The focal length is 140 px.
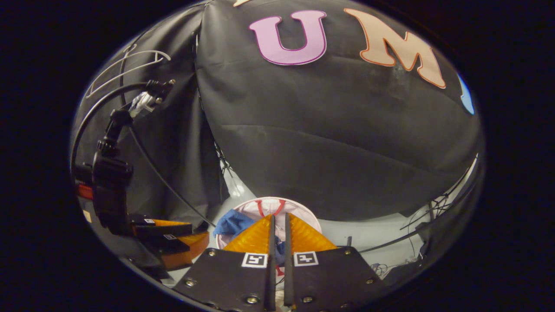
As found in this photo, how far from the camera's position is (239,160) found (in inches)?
24.77

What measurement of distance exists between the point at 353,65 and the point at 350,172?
1.348ft

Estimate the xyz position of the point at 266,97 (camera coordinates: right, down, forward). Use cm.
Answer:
(-3.9, -23.6, 42.5)

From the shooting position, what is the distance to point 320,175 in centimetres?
51.7

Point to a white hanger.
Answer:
(126, 67)

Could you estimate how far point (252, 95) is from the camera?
43.6 cm

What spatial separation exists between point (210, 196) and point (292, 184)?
0.471 m

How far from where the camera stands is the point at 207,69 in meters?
0.413

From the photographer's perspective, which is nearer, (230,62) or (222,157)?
(230,62)

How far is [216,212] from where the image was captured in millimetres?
757

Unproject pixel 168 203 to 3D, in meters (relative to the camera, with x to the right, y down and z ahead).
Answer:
(-0.674, 0.304, 0.615)

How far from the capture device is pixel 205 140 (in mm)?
587

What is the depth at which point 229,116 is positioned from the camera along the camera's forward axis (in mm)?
509

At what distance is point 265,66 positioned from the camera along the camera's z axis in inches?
14.33

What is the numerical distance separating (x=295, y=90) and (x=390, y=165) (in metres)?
0.438

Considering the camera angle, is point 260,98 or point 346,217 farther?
point 346,217

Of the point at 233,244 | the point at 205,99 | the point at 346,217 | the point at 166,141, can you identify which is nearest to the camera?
the point at 233,244

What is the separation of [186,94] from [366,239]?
1.155 metres
